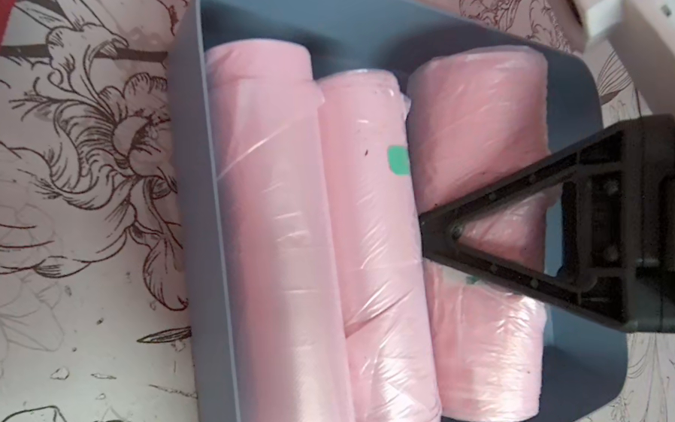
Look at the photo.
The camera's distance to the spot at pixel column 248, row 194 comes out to 15.1 cm.
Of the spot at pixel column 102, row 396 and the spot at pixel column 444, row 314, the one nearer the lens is the spot at pixel column 102, row 396.
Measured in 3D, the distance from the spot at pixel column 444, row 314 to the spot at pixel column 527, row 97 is 8.8 cm.
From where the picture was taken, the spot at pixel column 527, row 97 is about 21.6 cm away.
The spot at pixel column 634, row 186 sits 16.8 cm from the camera.
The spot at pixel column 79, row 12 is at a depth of 16.9 cm.
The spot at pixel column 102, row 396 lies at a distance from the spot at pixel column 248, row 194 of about 7.7 cm.
